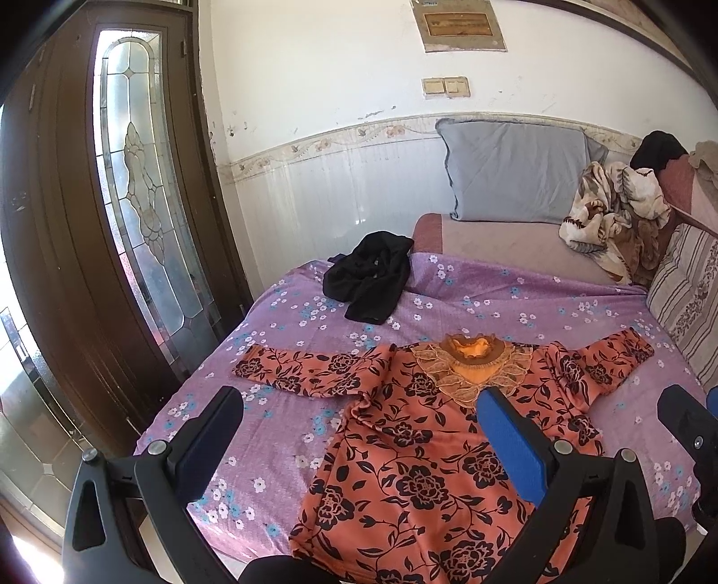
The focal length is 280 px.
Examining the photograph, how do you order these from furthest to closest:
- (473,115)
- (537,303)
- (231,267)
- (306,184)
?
1. (231,267)
2. (306,184)
3. (473,115)
4. (537,303)

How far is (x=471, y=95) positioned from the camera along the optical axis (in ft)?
2.350

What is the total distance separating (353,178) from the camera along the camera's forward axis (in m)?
1.010

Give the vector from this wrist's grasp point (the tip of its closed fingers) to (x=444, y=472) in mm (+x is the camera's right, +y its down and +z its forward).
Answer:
(124, 198, 201)

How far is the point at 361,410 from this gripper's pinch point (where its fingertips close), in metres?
0.365

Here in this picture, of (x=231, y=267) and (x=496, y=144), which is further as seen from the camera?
(x=231, y=267)

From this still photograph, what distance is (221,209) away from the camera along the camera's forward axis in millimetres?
1106

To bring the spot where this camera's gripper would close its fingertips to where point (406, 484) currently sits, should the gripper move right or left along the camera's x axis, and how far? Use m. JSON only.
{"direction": "right", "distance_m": 0.065}

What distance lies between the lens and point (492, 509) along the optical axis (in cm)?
25.6

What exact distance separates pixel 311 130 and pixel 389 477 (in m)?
1.170

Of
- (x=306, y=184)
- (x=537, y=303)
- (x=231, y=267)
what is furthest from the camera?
(x=231, y=267)

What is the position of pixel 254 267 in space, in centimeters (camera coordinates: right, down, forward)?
(-53.6, -21.9, 135.1)

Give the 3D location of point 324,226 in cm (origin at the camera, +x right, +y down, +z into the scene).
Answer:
(-14.6, -35.7, 115.1)

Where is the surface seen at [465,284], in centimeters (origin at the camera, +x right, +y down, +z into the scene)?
(31.7, -7.4, 76.8)

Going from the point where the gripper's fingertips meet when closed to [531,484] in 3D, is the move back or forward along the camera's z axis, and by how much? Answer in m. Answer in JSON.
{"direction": "back", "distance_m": 0.072}

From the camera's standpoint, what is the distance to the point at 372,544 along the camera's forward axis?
0.258m

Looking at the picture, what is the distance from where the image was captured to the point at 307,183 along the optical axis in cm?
107.0

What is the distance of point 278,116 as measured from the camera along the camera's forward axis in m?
0.942

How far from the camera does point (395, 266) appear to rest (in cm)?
85.1

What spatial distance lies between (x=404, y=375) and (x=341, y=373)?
13.2 centimetres

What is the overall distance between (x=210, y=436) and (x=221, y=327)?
48.62 inches

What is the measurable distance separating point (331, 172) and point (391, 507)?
1103 millimetres

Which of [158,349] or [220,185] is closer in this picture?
[158,349]

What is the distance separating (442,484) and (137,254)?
1085mm

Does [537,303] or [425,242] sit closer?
[537,303]

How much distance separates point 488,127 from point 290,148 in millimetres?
793

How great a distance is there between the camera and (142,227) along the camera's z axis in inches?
29.13
